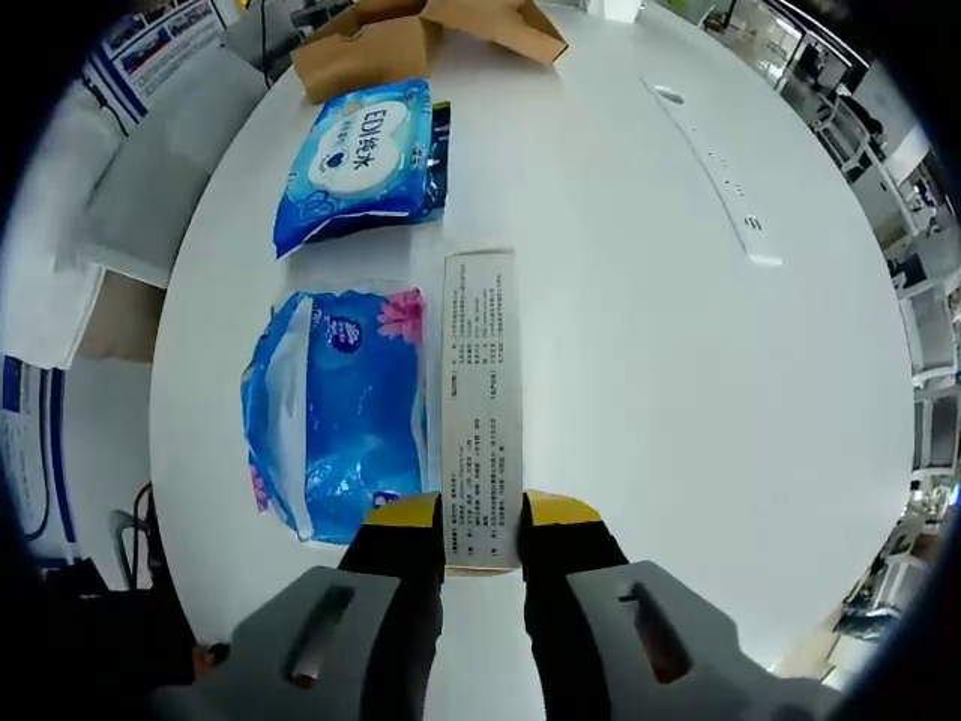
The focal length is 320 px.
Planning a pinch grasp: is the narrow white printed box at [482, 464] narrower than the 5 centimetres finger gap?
yes
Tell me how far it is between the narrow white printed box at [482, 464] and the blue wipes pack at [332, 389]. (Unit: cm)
~7 centimetres
